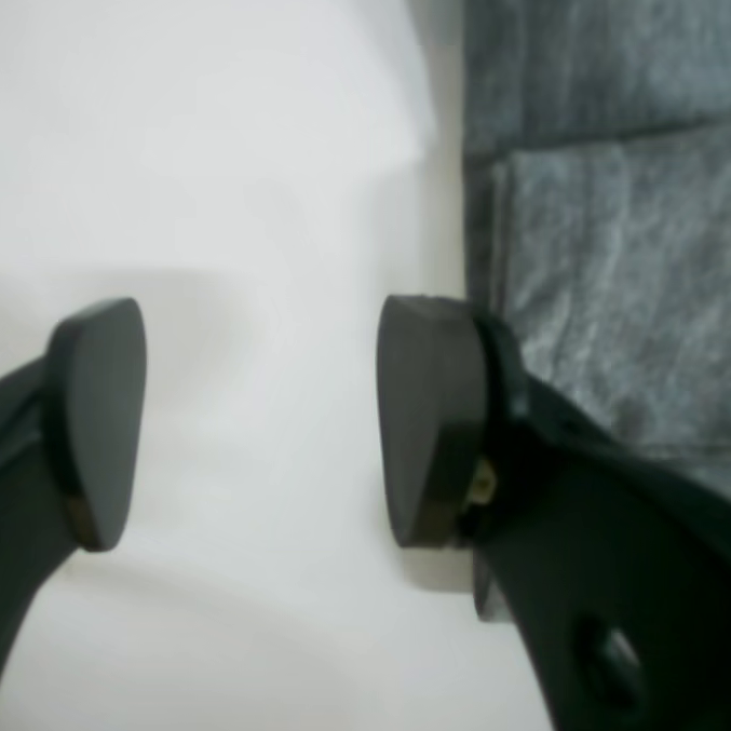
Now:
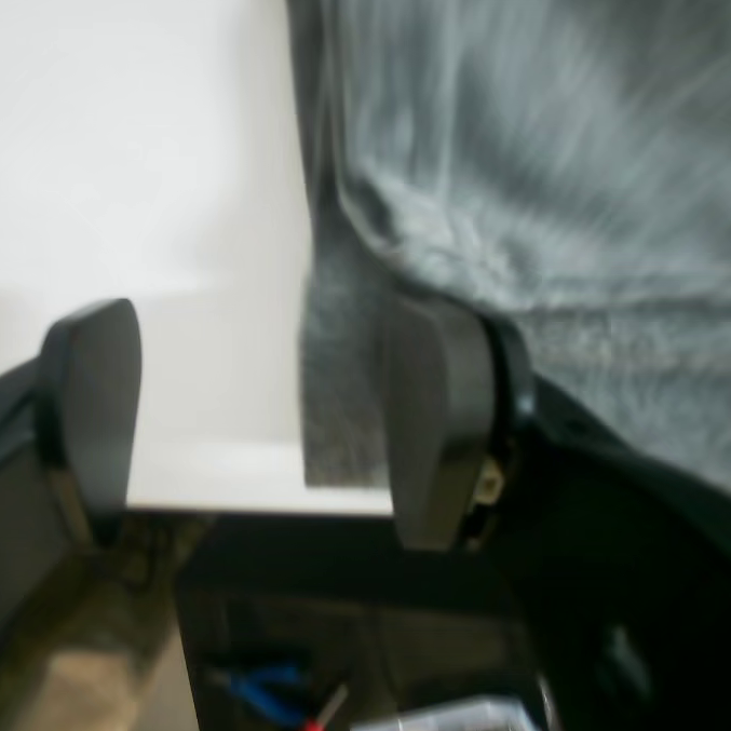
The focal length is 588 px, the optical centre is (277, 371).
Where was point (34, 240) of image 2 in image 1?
[133, 617]
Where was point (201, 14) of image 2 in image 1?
[312, 511]
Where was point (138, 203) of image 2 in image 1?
[236, 617]
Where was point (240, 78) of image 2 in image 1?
[339, 559]
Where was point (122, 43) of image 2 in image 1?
[240, 509]
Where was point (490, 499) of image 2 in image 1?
on the gripper
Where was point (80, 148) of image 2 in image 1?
[189, 566]
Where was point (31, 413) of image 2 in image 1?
on the gripper
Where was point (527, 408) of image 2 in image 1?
on the gripper
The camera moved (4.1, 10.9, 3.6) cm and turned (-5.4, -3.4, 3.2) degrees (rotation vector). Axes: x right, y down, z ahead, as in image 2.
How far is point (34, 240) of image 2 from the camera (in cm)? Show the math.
In image 1: (133, 617)
Lens distortion: small
Without the rotation = (133, 617) rotated by (5.4, 3.4, -3.2) degrees = (185, 558)
Disparity in y = 558 - 240 = 318 px
Pixels from centre = 558 - 371 = 187 px
Depth = (focal length * move down - pixels from centre * move ahead) / disparity = (588 * 10.9 - 187 * 3.6) / 318 = (6409.2 - 673.2) / 318 = 5736 / 318 = 18.0 cm
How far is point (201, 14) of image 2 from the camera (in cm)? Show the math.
In image 1: (312, 511)
Lens distortion: small
Without the rotation = (312, 511) rotated by (5.4, 3.4, -3.2) degrees = (352, 451)
Disparity in y = 451 - 14 = 437 px
Pixels from centre = 451 - 371 = 80 px
Depth = (focal length * move down - pixels from centre * move ahead) / disparity = (588 * 10.9 - 80 * 3.6) / 437 = (6409.2 - 288) / 437 = 6121.2 / 437 = 14.0 cm
